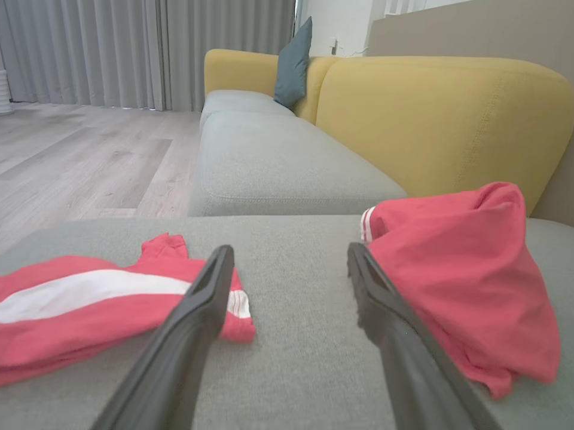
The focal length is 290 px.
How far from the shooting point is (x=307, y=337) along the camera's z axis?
0.26 metres

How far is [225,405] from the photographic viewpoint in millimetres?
204

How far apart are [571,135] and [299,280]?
80.5cm

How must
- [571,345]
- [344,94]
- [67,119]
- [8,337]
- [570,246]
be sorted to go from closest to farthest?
[8,337] < [571,345] < [570,246] < [344,94] < [67,119]

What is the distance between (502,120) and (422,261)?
54.3 centimetres

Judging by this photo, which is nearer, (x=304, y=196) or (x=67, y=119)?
(x=304, y=196)

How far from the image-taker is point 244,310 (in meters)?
0.27

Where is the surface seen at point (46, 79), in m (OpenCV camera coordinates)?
(-2.532, -1.437, 3.038)

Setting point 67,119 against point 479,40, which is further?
point 67,119

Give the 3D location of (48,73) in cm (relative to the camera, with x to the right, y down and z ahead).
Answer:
(-249.3, -149.2, 302.3)

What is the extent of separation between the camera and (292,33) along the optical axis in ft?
10.95

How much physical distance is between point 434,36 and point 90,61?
3.37 m

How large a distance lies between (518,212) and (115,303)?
14.47 inches

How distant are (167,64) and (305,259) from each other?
3605mm

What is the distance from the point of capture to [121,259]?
1.133ft

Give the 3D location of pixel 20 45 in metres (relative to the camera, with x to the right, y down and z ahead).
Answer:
(-2.679, -1.719, 2.867)

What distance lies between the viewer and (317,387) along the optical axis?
0.22 metres

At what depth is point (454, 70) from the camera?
2.379 feet

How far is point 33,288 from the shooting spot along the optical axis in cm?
24.0

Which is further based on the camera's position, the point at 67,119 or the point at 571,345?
the point at 67,119

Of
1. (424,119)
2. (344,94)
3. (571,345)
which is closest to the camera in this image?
(571,345)

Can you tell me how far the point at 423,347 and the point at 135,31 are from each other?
12.732 ft

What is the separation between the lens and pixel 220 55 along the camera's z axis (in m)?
2.60
